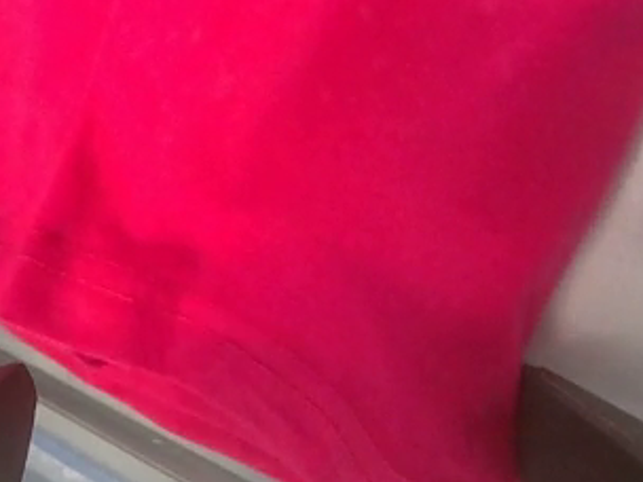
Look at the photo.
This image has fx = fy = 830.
Which has the larger depth value, the spot at column 635, row 180 or the spot at column 290, row 294? The spot at column 290, row 294
how far away is the spot at column 381, row 30 from the camera in this shot
Measure in centimeters. 15.0 cm
Distance from camera: which is greater, the spot at column 519, row 89 or the spot at column 53, row 204? The spot at column 53, row 204
Is the spot at column 441, row 91 or the spot at column 147, row 64 the nearer one? The spot at column 441, row 91
How far from the spot at column 635, row 180 is the spot at column 290, row 294 in centimeters? 6.8 cm
